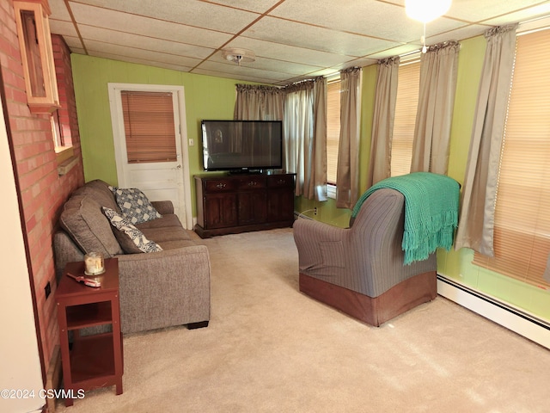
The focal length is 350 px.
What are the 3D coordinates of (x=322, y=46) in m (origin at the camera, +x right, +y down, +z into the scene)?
(0.42, -1.42, 3.09)

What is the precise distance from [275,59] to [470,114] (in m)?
1.97

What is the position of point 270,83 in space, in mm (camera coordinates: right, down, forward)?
(-71, -1833, 5203)

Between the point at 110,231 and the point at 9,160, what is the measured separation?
92 centimetres

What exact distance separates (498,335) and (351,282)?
106cm

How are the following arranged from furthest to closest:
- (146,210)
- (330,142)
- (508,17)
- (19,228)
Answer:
(330,142) → (146,210) → (508,17) → (19,228)

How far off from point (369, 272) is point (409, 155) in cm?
150

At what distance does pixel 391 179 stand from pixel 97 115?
12.3 feet

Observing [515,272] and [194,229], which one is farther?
[194,229]

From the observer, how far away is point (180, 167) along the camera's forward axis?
495cm

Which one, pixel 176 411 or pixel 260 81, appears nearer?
pixel 176 411

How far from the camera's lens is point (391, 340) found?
7.76 ft

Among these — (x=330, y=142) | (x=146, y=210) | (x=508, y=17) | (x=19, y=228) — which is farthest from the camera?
(x=330, y=142)

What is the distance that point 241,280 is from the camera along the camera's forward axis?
336cm

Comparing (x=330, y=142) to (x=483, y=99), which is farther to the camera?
(x=330, y=142)

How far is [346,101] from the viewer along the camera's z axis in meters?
4.00

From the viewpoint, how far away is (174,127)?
4.84 m

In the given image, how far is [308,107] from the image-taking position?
15.7 feet

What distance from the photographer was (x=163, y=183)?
491 cm

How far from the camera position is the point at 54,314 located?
206cm

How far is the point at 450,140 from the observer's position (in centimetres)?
286

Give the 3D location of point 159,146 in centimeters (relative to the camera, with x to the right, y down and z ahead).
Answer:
(-160, -83, 481)

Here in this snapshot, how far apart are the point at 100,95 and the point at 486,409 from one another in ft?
15.9
